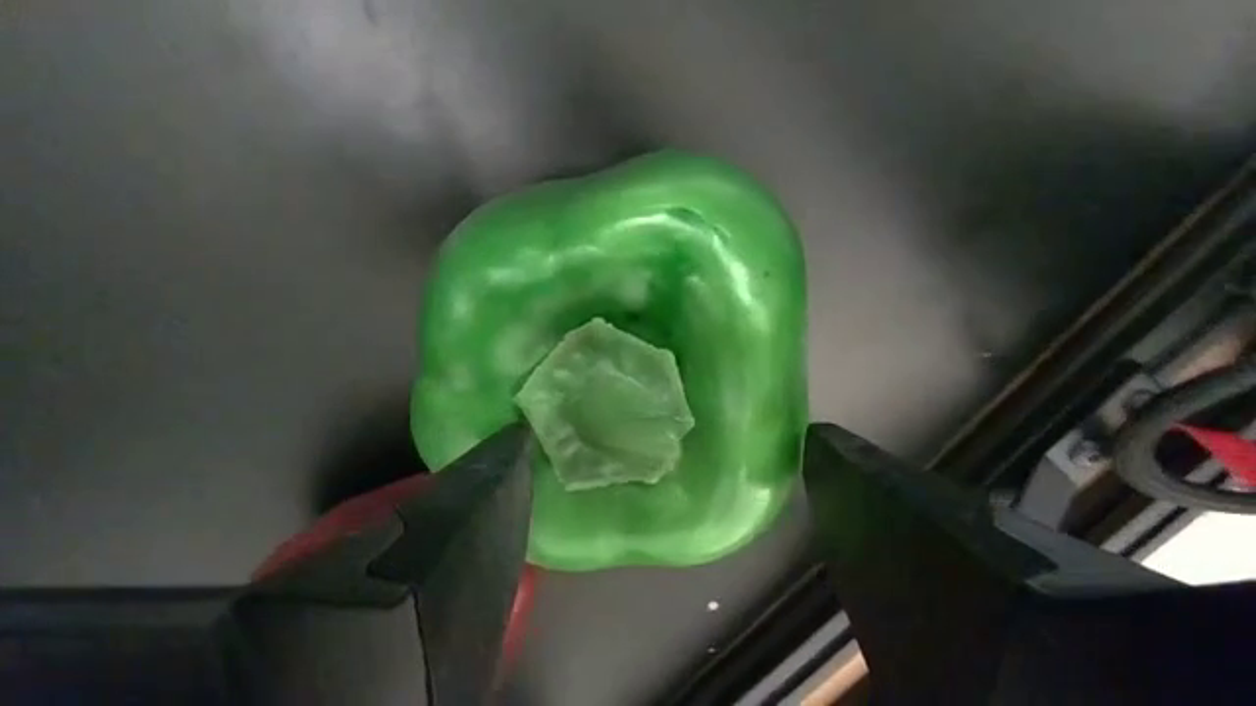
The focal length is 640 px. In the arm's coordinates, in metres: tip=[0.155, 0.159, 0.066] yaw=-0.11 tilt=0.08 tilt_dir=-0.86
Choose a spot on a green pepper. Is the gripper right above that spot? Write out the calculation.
Green pepper: at (611, 373)
Going straight down, the gripper lands at: (687, 457)
Error right in the image ~ -0.014 m
Error up in the image ~ 0.016 m
Image right, in the arm's axes = (cos(yaw), sin(yaw)) = (cos(-0.11), sin(-0.11)) = (0.994, -0.110)
Image up, in the arm's axes = (-sin(yaw), cos(yaw)) = (0.110, 0.994)
Move = error right * image right + error up * image up = -0.014 * (0.994, -0.110) + 0.016 * (0.110, 0.994) = (-0.012, 0.017) m
Target = tip + move = (0.155, 0.159) + (-0.012, 0.017) = (0.143, 0.176) m
Distance to move = sqrt((-0.012)**2 + 0.017**2) = 0.021 m
Lined up (within 0.02 m)? 0.021 >= 0.02, so no
